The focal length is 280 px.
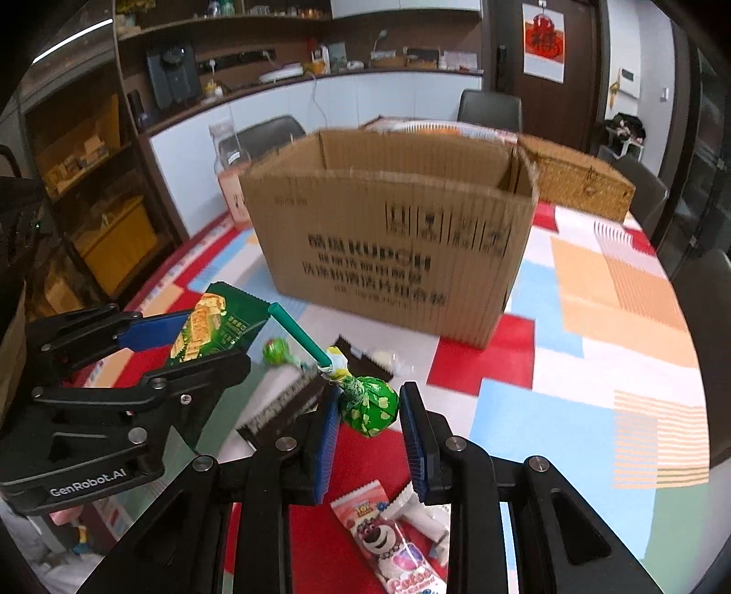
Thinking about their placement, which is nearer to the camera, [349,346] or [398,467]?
[398,467]

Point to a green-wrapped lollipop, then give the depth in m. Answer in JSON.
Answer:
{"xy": [368, 405], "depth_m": 0.104}

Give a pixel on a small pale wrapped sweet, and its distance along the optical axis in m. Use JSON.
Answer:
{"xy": [386, 359], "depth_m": 0.241}

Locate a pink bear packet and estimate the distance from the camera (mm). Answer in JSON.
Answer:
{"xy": [393, 544], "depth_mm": 141}

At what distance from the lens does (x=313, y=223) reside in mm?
210

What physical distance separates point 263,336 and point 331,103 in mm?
1740

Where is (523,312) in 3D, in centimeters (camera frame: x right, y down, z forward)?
(16.5, -0.2, 27.1)

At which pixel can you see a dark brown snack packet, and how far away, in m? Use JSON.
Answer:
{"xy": [293, 402], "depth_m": 0.211}

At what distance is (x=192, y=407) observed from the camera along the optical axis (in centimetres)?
10.2

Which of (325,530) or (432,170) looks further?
(432,170)

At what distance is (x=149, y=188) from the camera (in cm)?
76.7

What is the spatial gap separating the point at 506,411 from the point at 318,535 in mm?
179

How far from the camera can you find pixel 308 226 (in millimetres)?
215

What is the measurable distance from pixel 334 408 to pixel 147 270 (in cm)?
119.5

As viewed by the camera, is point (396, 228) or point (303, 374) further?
point (303, 374)

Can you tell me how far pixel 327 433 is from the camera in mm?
82

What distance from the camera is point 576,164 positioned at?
35.6 cm

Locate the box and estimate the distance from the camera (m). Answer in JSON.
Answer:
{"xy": [393, 247], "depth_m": 0.198}

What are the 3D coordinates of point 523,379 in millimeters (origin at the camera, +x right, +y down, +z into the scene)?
(139, 58, 224)

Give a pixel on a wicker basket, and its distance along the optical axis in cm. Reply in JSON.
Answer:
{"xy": [580, 183], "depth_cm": 37.5}

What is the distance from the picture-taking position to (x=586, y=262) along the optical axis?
12.49 inches

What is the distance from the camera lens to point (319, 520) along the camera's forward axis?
0.16 meters

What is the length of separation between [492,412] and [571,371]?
0.10 metres
